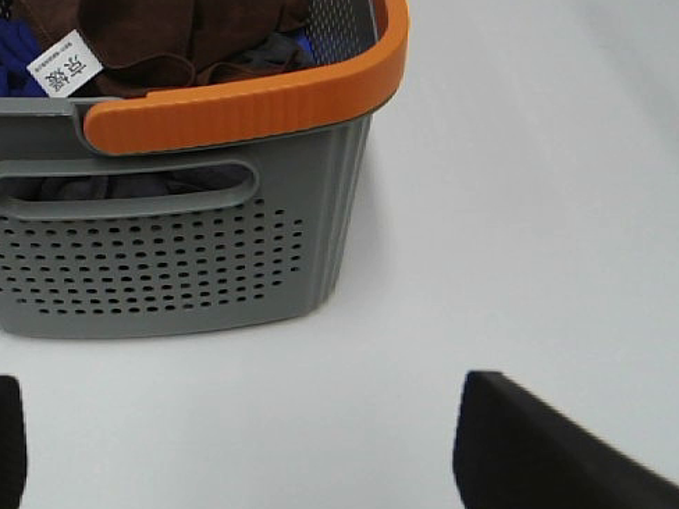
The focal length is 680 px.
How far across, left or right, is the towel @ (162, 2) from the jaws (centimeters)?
From here, 4.6 cm to the left.
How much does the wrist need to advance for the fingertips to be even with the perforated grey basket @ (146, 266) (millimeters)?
Something like 230 mm.
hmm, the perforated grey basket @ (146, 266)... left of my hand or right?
left
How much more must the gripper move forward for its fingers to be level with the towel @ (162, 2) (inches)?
About 15.1 in along the axis.
